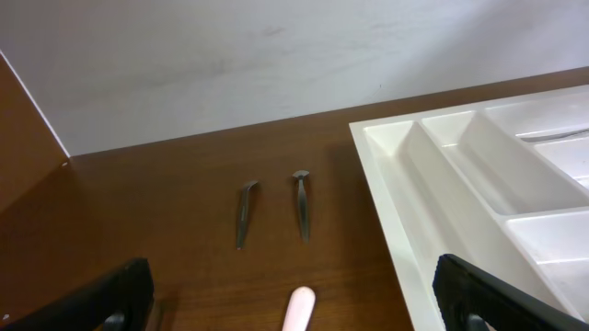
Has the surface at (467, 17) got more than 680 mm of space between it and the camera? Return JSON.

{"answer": false}

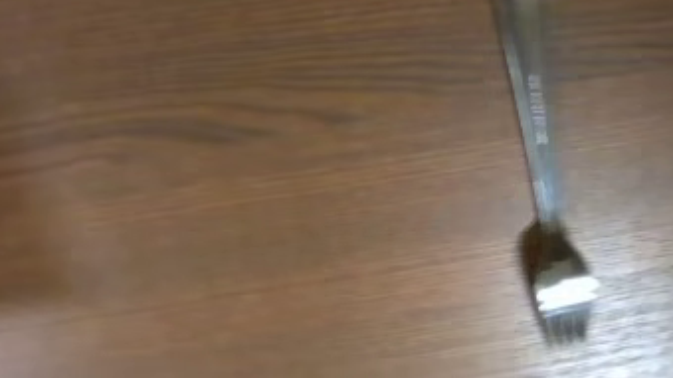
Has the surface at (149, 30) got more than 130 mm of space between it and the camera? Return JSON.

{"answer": true}

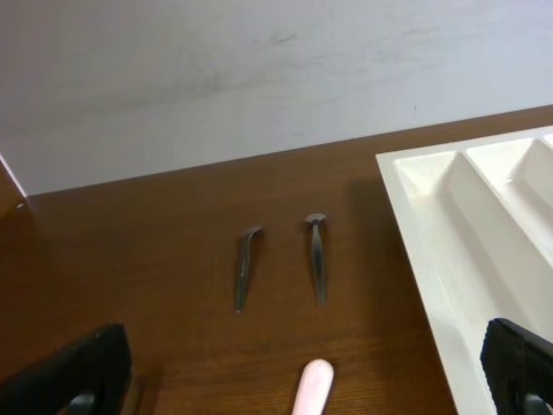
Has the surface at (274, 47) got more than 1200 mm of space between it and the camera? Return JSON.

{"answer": false}

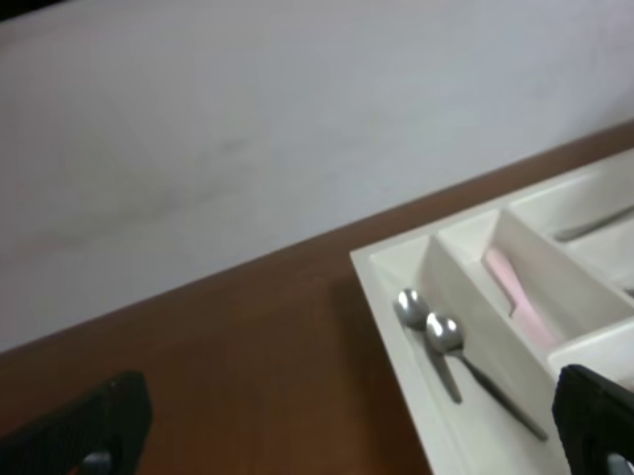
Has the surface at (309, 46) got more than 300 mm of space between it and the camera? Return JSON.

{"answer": true}

